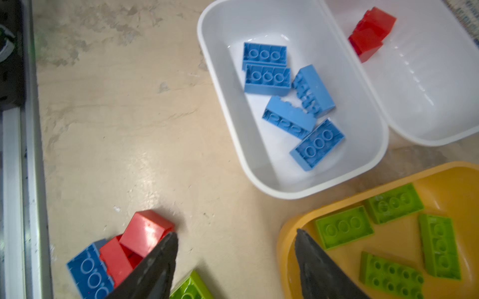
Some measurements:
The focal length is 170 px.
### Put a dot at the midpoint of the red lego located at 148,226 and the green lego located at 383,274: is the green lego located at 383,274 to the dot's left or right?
Right.

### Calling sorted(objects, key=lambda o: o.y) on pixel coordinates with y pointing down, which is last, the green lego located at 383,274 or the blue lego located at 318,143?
The green lego.

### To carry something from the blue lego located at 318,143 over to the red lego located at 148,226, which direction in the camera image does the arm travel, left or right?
Left.

